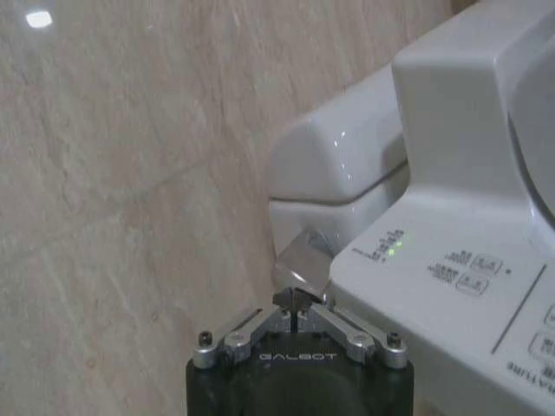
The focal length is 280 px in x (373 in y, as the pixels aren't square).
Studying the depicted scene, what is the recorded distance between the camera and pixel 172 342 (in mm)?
503

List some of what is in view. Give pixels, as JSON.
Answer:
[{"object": "metal flush lever", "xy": [303, 263]}]
